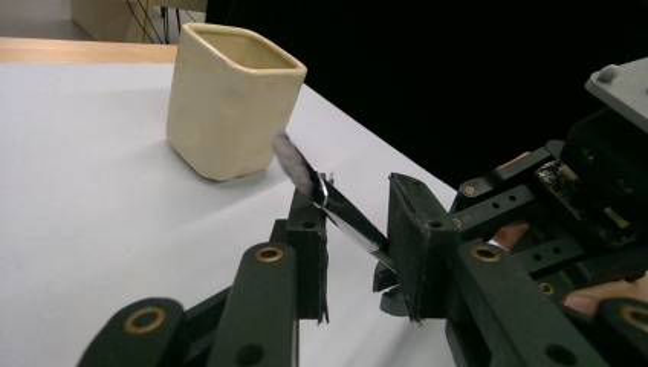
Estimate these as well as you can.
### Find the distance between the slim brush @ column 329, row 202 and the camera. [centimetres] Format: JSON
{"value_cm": 9.0}

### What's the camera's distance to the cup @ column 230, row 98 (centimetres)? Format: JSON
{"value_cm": 23.2}

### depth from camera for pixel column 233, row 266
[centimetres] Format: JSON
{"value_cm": 22.9}

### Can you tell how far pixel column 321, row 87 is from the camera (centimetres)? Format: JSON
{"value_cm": 108.9}

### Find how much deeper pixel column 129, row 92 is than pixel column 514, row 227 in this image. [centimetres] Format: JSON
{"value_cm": 15.5}

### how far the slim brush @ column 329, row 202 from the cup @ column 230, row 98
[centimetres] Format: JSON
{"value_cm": 17.0}

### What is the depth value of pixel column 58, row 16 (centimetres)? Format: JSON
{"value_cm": 165.5}

